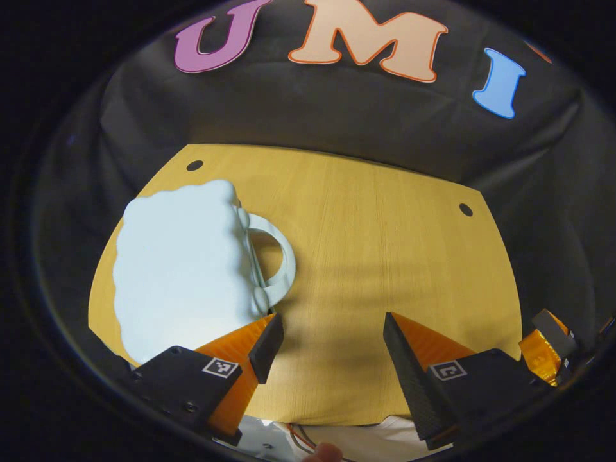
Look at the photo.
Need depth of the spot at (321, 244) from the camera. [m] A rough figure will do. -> Estimated at 0.40 meters.
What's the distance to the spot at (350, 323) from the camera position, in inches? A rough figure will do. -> I'd estimate 12 inches.
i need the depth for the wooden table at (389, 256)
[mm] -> 393 millimeters from the camera.
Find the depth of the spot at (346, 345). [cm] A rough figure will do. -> Maybe 29 centimeters.
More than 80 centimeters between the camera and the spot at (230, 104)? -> no
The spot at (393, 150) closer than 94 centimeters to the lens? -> yes
